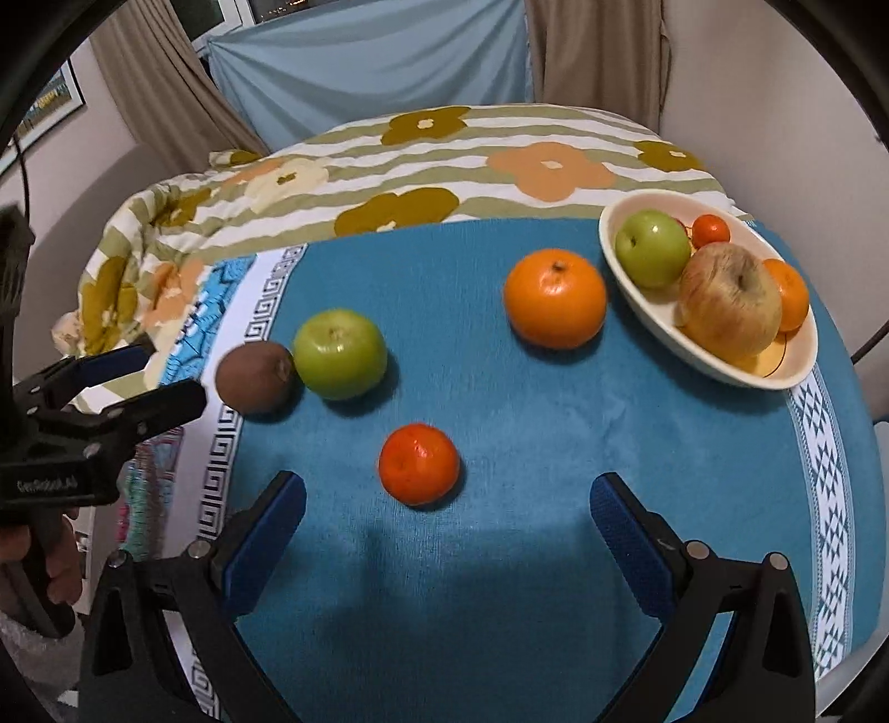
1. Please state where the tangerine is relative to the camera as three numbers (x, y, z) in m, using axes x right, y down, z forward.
(-0.011, 0.037, 0.145)
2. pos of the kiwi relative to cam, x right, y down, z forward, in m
(-0.115, -0.002, 0.182)
